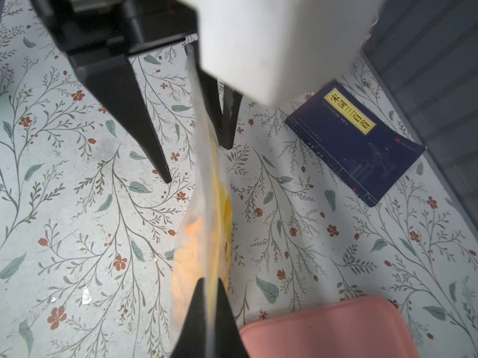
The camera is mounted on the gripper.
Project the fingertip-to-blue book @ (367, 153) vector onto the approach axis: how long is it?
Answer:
241 mm
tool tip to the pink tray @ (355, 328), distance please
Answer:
252 mm
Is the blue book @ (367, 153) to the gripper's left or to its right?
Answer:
right
